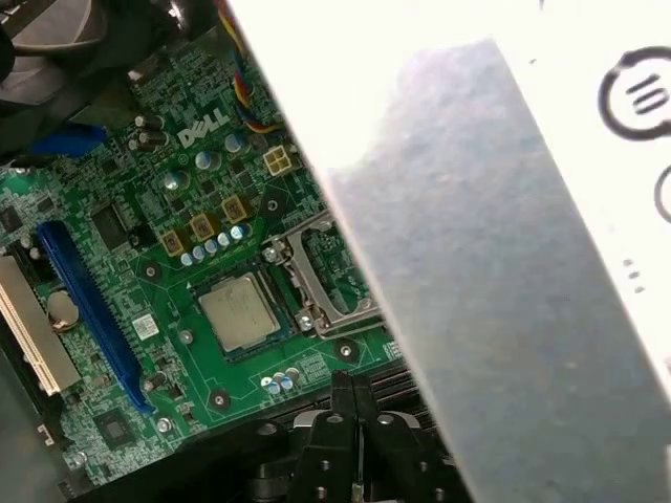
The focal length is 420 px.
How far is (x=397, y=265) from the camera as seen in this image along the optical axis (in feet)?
0.12

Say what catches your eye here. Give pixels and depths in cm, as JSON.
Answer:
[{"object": "motherboard", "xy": [173, 367], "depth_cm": 22.0}]

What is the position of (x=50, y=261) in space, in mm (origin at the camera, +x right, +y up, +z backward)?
(-150, -1, -219)

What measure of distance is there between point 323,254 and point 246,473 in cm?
10.8

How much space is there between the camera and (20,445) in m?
0.25

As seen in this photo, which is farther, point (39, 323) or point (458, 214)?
point (39, 323)

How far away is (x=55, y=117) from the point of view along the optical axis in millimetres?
148

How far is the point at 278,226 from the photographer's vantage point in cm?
19.2

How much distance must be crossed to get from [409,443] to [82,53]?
153 mm

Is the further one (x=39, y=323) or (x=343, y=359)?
(x=39, y=323)

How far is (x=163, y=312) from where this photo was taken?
0.21 meters

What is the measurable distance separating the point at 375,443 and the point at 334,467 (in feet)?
0.06

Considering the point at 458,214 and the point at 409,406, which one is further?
the point at 409,406

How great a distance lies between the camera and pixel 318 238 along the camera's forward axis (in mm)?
188

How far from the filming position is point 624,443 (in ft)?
0.12

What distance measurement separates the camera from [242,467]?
0.10m

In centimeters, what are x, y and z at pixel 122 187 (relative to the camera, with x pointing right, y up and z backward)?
(-10.5, 3.6, -20.6)

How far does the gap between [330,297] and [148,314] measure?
0.326ft
